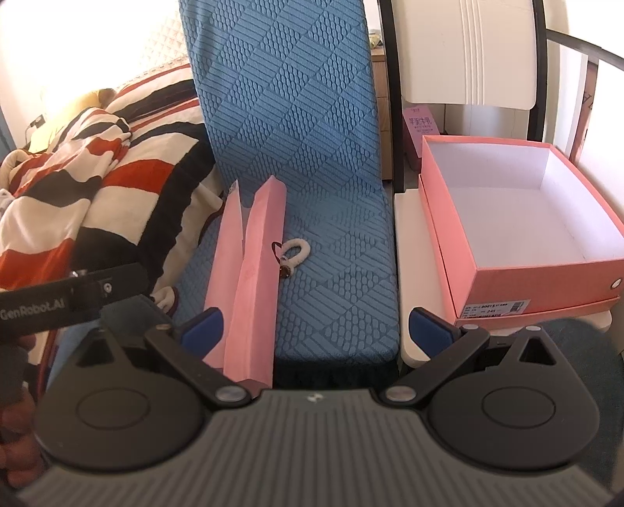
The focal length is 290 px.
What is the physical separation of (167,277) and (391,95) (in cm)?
50.3

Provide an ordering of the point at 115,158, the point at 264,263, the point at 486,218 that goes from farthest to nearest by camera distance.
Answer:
the point at 115,158 > the point at 486,218 > the point at 264,263

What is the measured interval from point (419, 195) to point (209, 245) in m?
0.422

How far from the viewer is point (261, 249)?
386mm

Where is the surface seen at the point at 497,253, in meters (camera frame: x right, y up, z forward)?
(0.288, -0.011, 0.397)

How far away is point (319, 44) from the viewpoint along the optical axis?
403 mm

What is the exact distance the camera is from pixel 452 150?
0.486m

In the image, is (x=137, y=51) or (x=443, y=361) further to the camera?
(x=137, y=51)

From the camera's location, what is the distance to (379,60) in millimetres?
422

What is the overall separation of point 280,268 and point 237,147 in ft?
0.921

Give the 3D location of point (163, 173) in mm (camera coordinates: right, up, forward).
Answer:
(-294, 141, 489)

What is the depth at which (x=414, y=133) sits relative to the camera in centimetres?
119.0

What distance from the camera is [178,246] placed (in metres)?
0.496

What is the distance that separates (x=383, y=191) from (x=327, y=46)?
0.297 meters

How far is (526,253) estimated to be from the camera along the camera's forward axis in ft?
1.257

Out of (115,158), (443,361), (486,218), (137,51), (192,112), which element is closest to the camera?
(443,361)

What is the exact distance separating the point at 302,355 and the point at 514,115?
2.402ft

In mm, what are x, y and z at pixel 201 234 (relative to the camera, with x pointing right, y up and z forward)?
(-234, 25, 557)

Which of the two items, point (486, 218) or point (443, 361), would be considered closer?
point (443, 361)

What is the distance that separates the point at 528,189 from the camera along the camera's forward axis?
1.608 feet

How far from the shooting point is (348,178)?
0.562m

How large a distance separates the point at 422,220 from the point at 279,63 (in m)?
0.379

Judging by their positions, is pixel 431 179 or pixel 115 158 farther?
pixel 115 158
